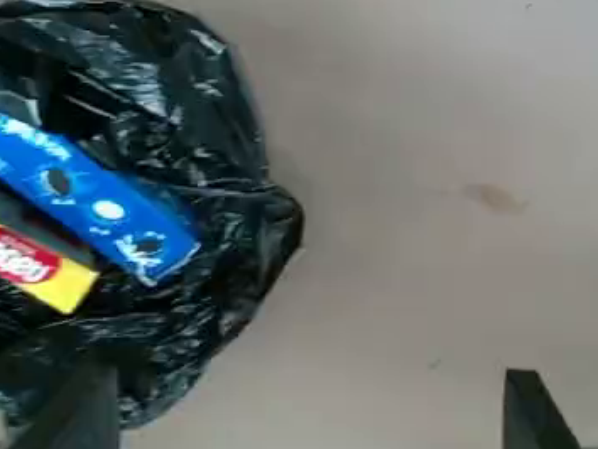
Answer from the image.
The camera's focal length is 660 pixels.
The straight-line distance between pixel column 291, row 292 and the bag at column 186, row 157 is 22.9cm.
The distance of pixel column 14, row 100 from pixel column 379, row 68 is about 29.4cm.
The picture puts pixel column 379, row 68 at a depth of 56.5cm.
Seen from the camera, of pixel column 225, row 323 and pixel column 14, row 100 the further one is pixel column 225, row 323.
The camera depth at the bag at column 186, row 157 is 46.9cm.
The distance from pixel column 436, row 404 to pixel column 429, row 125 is 34.6cm.
